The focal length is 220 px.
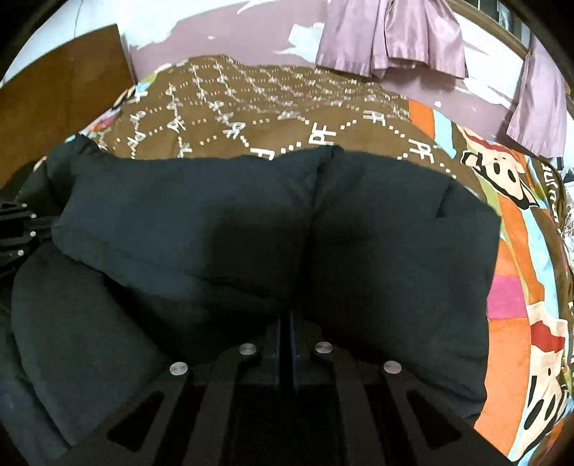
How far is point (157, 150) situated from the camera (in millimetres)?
228

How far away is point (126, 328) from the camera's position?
3.21 inches

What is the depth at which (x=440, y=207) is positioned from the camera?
0.107 metres

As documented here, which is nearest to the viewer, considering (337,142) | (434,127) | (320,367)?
(320,367)

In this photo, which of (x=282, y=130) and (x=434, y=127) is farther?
(x=434, y=127)

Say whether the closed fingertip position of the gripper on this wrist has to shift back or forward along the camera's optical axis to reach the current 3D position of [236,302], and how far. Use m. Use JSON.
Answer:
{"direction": "back", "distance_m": 0.027}

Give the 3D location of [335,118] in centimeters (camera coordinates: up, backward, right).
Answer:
(15.1, -21.5, 6.0)

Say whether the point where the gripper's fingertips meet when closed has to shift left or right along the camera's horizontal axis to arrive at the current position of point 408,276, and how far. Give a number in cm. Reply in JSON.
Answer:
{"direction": "right", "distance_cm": 5.7}

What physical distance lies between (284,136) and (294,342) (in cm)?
20.0

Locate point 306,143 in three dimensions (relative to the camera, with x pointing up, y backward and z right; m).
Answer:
(0.104, -0.199, 0.023)

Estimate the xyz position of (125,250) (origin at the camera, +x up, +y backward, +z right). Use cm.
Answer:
(-0.1, -10.2, -8.9)

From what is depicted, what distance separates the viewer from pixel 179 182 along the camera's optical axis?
11.7cm

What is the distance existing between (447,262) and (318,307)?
72 mm

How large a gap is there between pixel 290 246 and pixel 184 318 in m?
0.066

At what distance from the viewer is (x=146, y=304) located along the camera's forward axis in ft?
0.317

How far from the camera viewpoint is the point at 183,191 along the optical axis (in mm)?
114

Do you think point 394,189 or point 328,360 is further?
point 394,189

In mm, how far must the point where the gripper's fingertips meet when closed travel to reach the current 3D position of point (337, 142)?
164

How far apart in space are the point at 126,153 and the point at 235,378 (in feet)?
0.987

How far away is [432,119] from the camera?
0.385 metres

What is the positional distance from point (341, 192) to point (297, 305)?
69mm

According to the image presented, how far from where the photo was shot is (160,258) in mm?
102

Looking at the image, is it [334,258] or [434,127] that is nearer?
[334,258]

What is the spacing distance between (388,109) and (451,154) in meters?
0.267

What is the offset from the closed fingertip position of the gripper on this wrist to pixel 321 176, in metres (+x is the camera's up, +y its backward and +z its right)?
(0.083, -0.004, 0.024)

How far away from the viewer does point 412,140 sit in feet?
0.591

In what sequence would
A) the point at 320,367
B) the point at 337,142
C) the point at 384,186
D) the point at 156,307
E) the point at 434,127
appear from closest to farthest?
the point at 320,367, the point at 156,307, the point at 384,186, the point at 337,142, the point at 434,127
